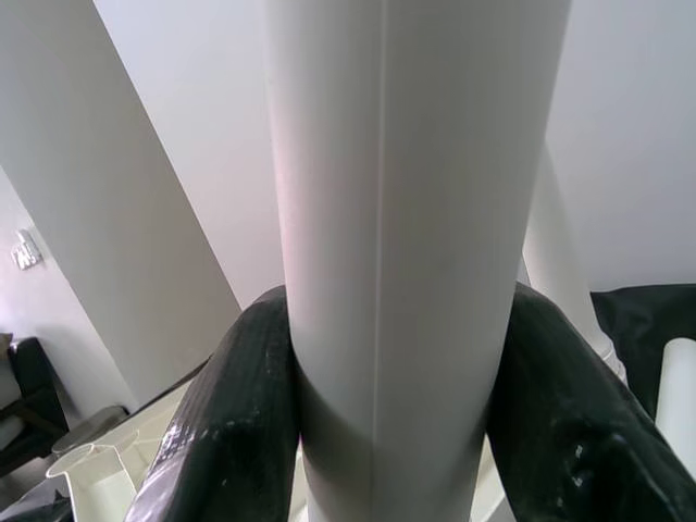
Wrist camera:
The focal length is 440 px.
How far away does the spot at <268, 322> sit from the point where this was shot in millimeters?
69 millimeters.

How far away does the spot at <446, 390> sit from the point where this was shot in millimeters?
62 millimeters.

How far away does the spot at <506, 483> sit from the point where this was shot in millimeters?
69 millimeters.

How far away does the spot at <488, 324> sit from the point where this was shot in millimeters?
60 millimeters.

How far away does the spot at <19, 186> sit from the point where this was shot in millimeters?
875 millimeters.

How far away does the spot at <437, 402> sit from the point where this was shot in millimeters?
62 millimeters.

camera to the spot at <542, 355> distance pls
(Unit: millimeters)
62 millimeters.

